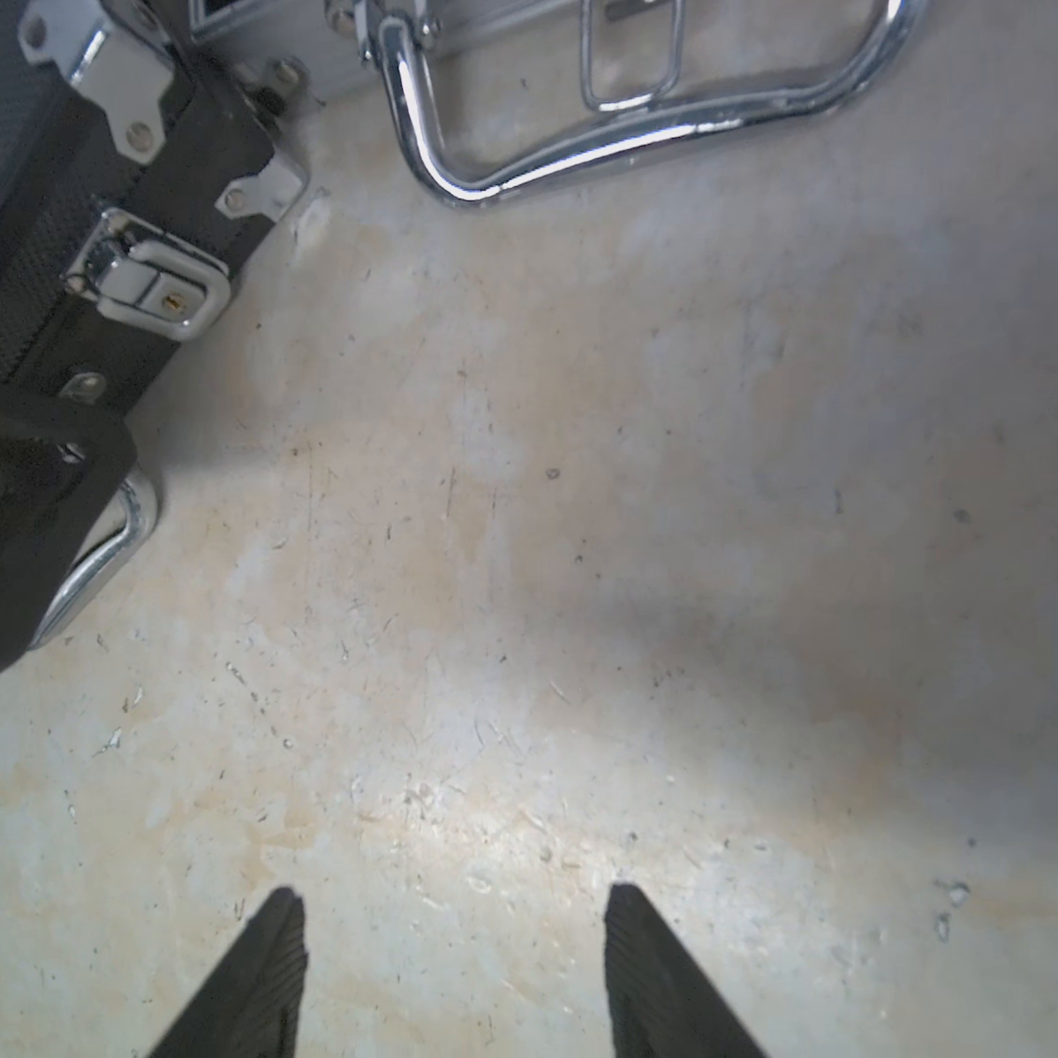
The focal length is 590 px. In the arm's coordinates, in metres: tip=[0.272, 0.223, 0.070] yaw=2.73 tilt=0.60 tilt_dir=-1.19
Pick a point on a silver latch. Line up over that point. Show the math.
Silver latch: pixel (149, 283)
Where the gripper would land: (571, 754)
Gap right in the image ≈ -0.107 m
Gap up in the image ≈ 0.113 m
Image right, in the arm's axes = (cos(yaw), sin(yaw)) = (cos(2.73), sin(2.73)) = (-0.916, 0.400)
Image up, in the arm's axes = (-sin(yaw), cos(yaw)) = (-0.400, -0.916)
Move = gap right × image right + gap up × image up = -0.107 × (-0.916, 0.400) + 0.113 × (-0.400, -0.916) = (0.053, -0.146) m
Goal = tip + move = (0.272, 0.223) + (0.053, -0.146) = (0.325, 0.077) m
Length of the move = √(0.053² + (-0.146)²) = 0.155 m
Lined up before moving (within 0.02 m)? 0.155 ≥ 0.02, so no
